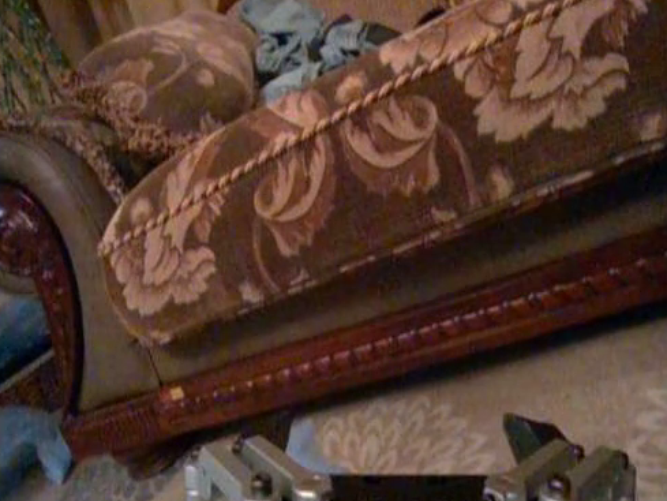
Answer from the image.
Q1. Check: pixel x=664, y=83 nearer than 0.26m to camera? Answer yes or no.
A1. no

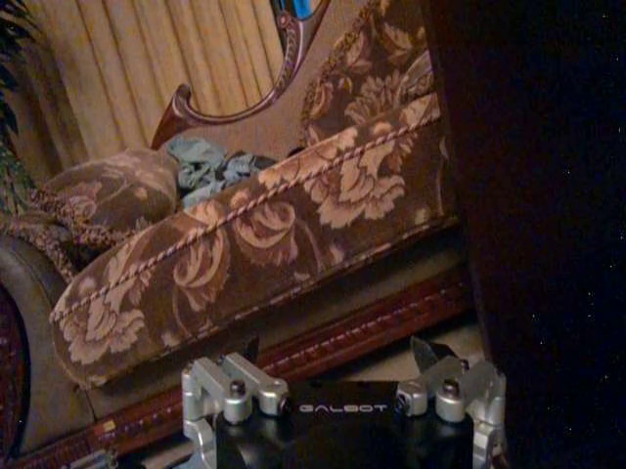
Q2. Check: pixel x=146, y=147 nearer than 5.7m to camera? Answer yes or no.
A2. yes

